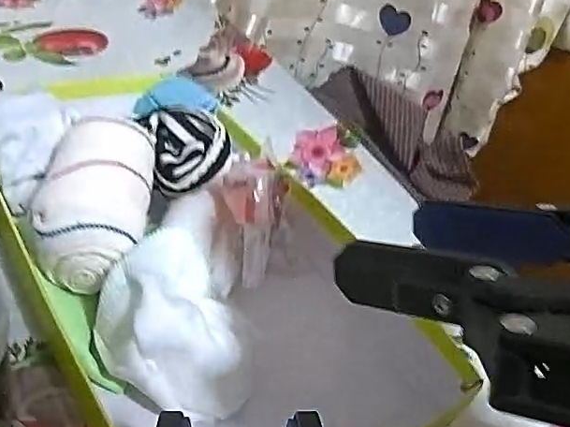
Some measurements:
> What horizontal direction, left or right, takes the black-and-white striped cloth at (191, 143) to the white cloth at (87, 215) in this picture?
Left
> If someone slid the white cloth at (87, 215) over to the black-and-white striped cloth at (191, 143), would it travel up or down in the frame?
Up
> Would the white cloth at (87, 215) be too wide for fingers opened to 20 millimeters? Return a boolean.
True
